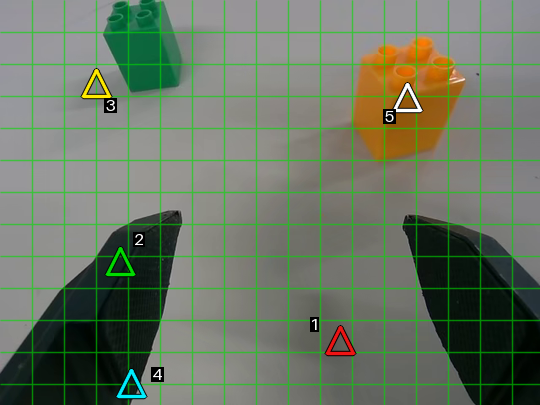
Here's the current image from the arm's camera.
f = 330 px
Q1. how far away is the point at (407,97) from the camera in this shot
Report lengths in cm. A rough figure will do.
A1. Close to 14 cm.

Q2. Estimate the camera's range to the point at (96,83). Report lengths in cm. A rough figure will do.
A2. It's 24 cm away.

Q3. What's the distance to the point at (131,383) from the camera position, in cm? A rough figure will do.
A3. It's 7 cm away.

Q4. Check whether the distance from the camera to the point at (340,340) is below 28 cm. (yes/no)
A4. Yes.

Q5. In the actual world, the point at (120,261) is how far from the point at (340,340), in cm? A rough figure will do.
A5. Looks like 8 cm.

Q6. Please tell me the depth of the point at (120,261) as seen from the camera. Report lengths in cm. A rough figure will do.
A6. Somewhere near 7 cm.

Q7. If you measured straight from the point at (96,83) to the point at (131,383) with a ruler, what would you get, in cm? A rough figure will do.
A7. That's roughly 23 cm.

